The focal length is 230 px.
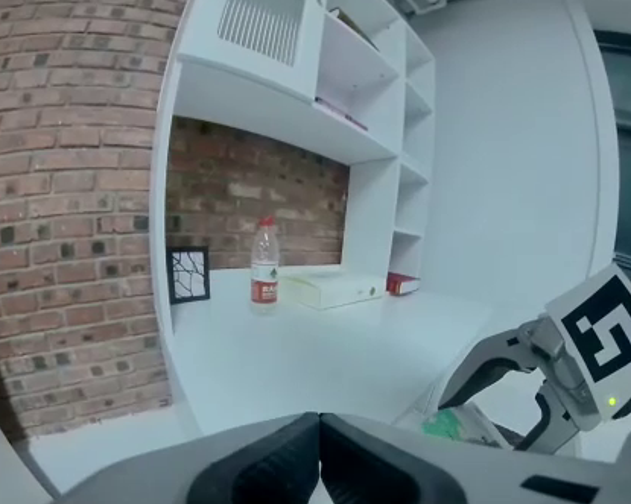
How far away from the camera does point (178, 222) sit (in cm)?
63.7

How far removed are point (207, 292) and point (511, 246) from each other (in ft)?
3.780

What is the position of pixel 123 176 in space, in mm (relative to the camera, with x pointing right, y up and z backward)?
(-511, 227, -525)

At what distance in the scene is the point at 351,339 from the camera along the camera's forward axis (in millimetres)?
437

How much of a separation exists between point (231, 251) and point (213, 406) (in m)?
0.593

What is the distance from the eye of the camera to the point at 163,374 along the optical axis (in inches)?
23.91

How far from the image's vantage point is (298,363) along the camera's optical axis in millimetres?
330

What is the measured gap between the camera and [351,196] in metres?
0.953

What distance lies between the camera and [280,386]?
267 millimetres

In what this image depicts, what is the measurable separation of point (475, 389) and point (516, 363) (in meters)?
0.058

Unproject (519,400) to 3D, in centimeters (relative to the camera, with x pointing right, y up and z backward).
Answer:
(107.1, -70.7, -78.2)

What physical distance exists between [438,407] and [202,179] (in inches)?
30.70

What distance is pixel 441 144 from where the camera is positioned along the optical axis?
965 mm

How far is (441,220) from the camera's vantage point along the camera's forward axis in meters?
0.965

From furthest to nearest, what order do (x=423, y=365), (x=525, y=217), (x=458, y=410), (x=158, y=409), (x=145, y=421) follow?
(x=525, y=217) → (x=158, y=409) → (x=145, y=421) → (x=423, y=365) → (x=458, y=410)

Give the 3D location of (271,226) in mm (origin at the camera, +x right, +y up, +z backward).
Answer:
(-99, 58, -524)

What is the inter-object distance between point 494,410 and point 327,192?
4.679 feet

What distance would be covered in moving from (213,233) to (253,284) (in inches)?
11.94

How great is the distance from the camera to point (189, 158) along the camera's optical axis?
63.9cm

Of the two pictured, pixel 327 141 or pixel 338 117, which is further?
pixel 327 141

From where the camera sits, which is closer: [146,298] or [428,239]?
[146,298]

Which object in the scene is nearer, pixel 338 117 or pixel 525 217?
pixel 338 117

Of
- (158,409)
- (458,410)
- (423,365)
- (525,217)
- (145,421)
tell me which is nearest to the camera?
(458,410)
